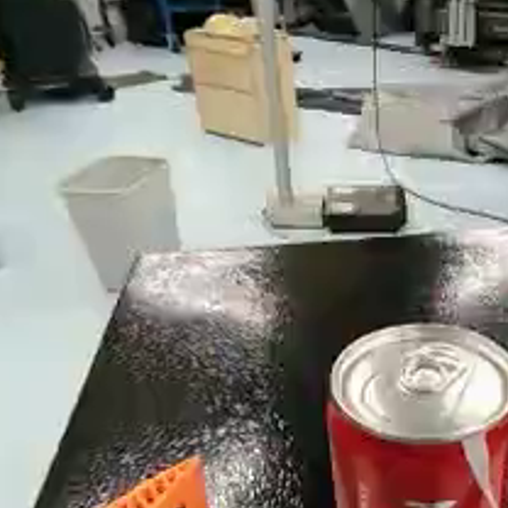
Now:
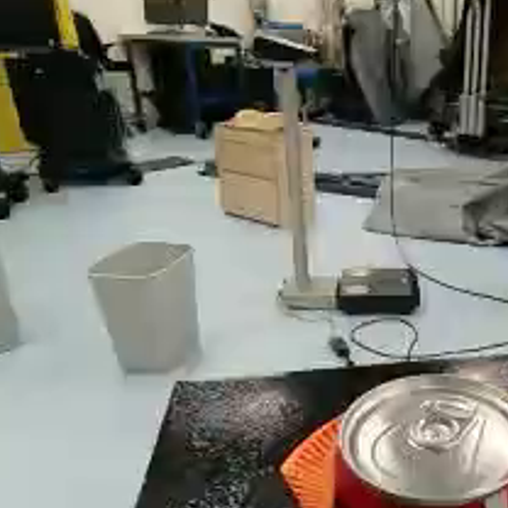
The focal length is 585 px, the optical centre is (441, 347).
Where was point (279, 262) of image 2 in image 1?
[261, 181]
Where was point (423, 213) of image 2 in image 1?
[411, 129]
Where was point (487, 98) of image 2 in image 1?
[477, 4]
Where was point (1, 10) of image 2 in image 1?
out of view
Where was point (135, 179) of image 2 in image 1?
[106, 96]
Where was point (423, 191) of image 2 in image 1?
[411, 106]
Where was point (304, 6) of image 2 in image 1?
out of view
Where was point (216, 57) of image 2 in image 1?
out of view
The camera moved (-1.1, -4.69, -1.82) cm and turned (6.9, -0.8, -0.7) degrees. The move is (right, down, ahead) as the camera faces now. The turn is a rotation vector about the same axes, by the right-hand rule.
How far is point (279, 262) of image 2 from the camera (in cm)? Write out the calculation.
Same point in image 1: (261, 181)
Lens distortion: small
Corrected for the turn = (261, 181) rotated by (-6.9, 0.8, 0.7) degrees = (276, 253)
Parallax in y = 253 - 262 = -9 px, too small to triangulate
Depth by eye ≈ 306.5 cm
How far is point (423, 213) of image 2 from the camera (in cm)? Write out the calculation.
Same point in image 1: (411, 129)
Lens distortion: small
Corrected for the turn = (411, 129) rotated by (-6.9, 0.8, 0.7) degrees = (422, 206)
Parallax in y = 206 - 213 = -7 px, too small to triangulate
Depth by eye ≈ 357.5 cm
